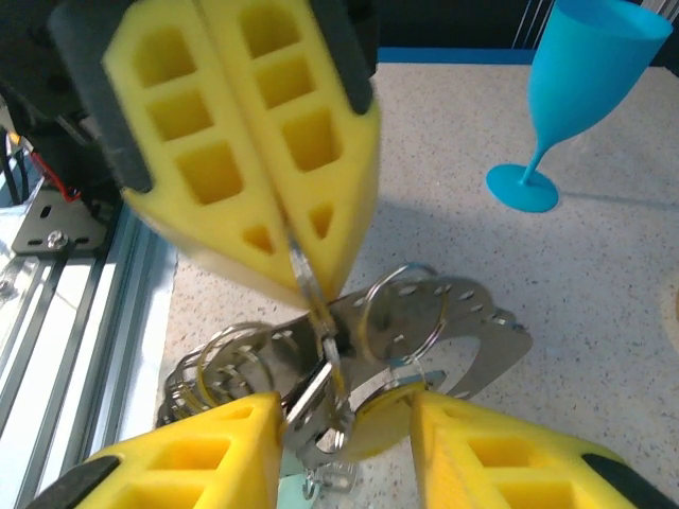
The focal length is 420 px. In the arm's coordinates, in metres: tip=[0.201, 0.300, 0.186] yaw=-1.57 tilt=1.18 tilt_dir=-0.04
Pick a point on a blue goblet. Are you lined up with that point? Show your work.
Blue goblet: at (597, 47)
Going straight down, the gripper lands at: (346, 416)
Error right in the image ≈ 0.179 m
Error up in the image ≈ 0.264 m
Image right, in the arm's axes = (cos(yaw), sin(yaw)) = (cos(-1.57), sin(-1.57)) = (0.001, -1.000)
Image up, in the arm's axes = (-sin(yaw), cos(yaw)) = (1.000, 0.001)
Move = error right × image right + error up × image up = 0.179 × (0.001, -1.000) + 0.264 × (1.000, 0.001) = (0.264, -0.179) m
Target = tip + move = (0.201, 0.300) + (0.264, -0.179) = (0.465, 0.121) m
Length of the move = √(0.264² + (-0.179)²) = 0.319 m
Lined up (within 0.02 m)? 0.319 ≥ 0.02, so no
